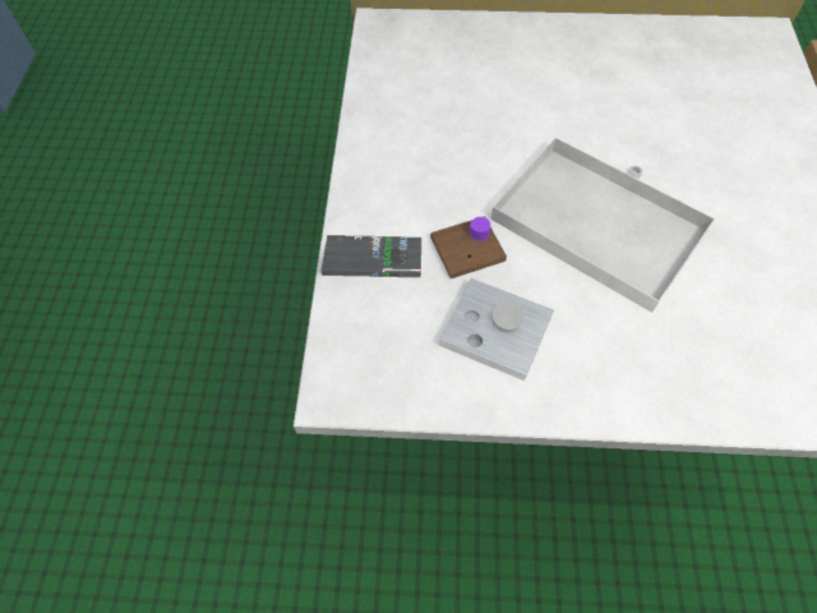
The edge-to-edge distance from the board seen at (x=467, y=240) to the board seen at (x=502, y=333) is 1.7 cm.
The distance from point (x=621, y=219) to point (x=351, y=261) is 41.5 cm.
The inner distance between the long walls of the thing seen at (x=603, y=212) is 17.6 cm.
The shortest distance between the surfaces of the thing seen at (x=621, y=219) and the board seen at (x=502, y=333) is 8.8 cm.
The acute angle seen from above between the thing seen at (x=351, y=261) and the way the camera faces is 87°.
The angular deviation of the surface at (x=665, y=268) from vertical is 90°.
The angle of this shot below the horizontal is 60°.
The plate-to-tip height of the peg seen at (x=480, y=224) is 2.1 cm.
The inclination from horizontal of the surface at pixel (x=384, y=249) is 10°.
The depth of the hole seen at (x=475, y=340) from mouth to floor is 1.3 cm.
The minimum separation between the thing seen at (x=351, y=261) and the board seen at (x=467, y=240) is 1.2 cm.
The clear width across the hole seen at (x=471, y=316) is 2.1 cm.
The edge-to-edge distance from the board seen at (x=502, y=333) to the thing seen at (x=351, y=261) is 6.9 cm.
